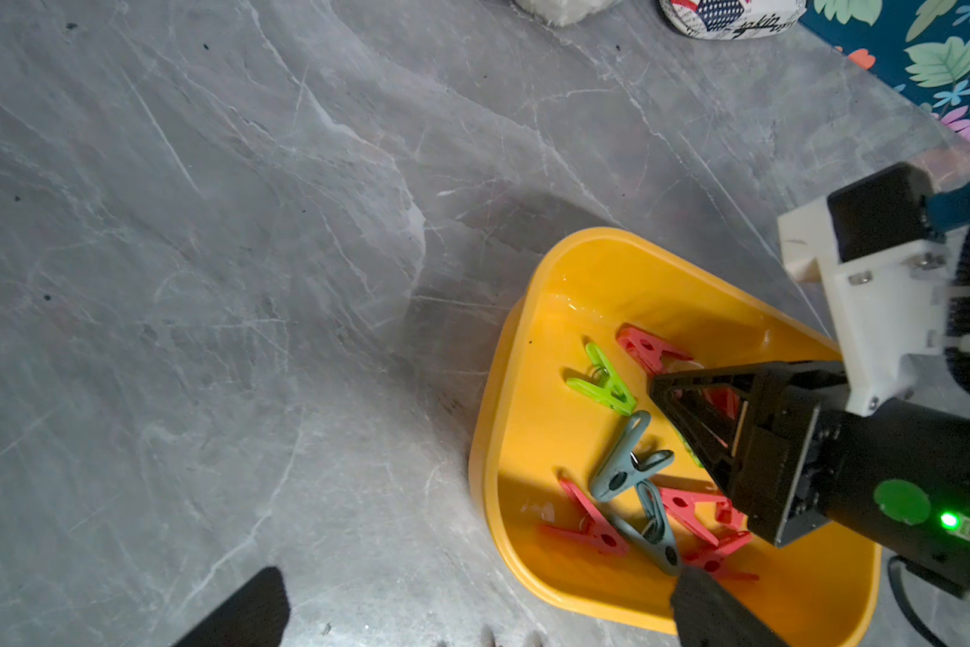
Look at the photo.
Is the green clothespin near (608, 392) leftwards compared to the claw? Return JSON. -> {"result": false}
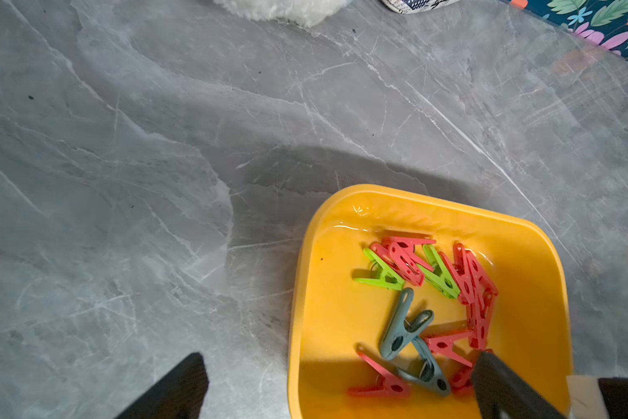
Is the red clothespin near (390, 388) leftwards compared to the claw? Return JSON. -> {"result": false}
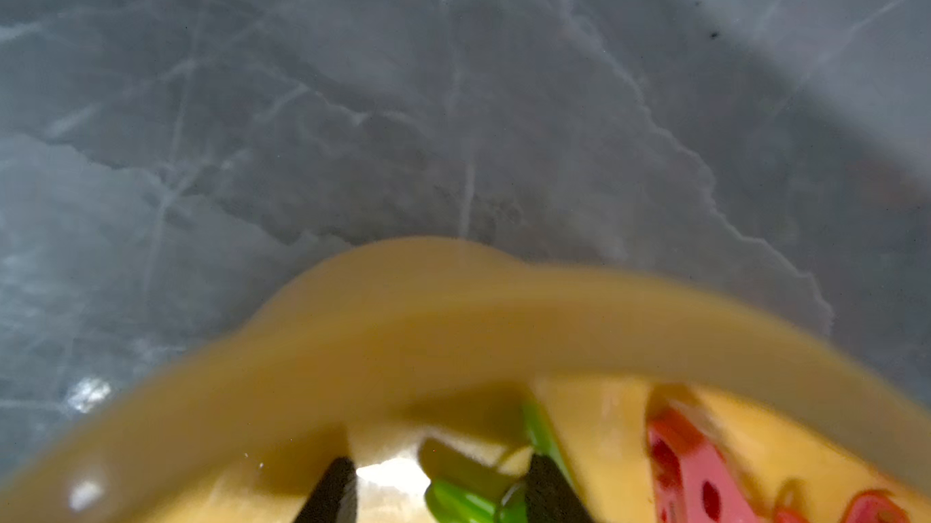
Is the red clothespin near (703, 509) leftwards compared to the claw? Return JSON. -> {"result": false}
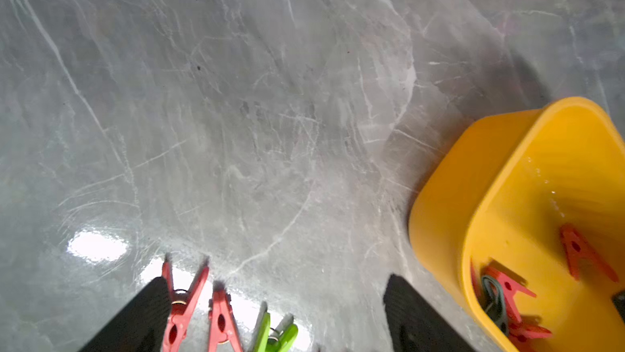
Is the red clothespin near (579, 250) leftwards compared to the claw? Return JSON. -> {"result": false}
